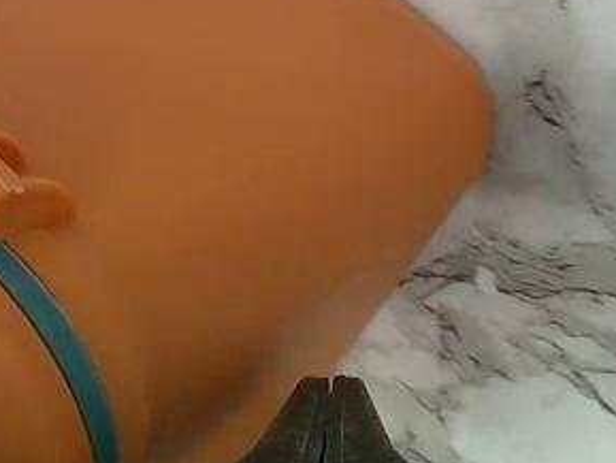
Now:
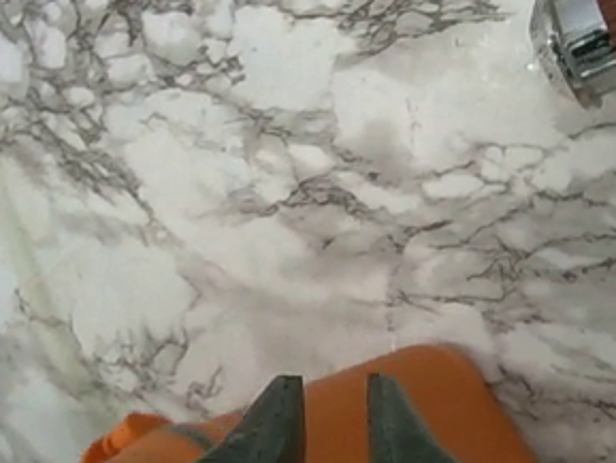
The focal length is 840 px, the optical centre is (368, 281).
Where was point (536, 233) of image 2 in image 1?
out of view
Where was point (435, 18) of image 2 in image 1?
out of view
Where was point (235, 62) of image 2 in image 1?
out of view
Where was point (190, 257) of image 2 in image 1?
out of view
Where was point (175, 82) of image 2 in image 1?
out of view
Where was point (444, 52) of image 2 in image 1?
out of view
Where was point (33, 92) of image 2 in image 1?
out of view
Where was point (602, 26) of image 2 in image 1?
out of view
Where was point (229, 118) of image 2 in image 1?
out of view
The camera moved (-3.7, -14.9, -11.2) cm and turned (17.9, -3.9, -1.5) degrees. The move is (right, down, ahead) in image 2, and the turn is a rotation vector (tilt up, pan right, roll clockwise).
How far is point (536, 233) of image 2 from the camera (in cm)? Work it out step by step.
In image 1: out of view, so can't triangulate
Estimated depth ~ 28.4 cm
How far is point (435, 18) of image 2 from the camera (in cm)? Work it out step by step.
In image 1: out of view, so can't triangulate
Estimated depth ~ 29.2 cm
